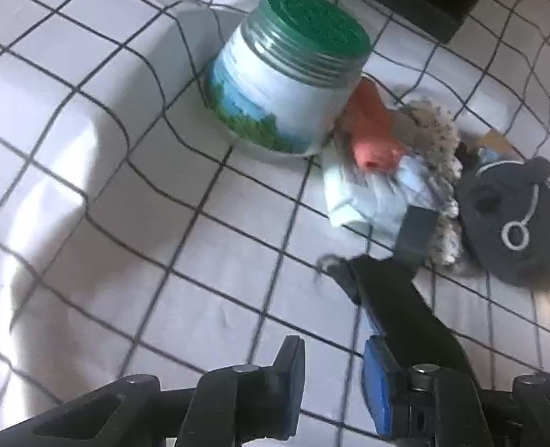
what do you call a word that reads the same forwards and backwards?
it's called a palindrome, like 'level'.
What is the Euclidean distance between the green-lidded jar at (291, 82) and the spot at (513, 224)? A rough figure will do.
~157 mm
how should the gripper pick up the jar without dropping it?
close the fingers around its sides with a firm but gentle grip and lift it slowly.
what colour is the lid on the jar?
dark green
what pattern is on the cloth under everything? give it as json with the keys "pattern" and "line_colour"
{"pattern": "grid of crossing lines", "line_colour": "dark grey"}
